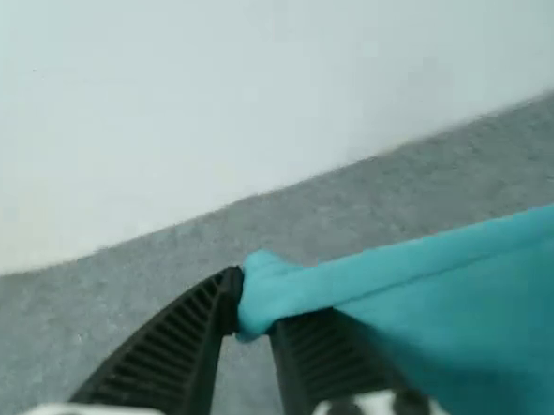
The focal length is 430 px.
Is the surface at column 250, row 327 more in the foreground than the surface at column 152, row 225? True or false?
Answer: true
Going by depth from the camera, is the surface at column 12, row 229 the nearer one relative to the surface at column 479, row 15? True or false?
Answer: false
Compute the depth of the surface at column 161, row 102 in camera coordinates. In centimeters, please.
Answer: 37.1
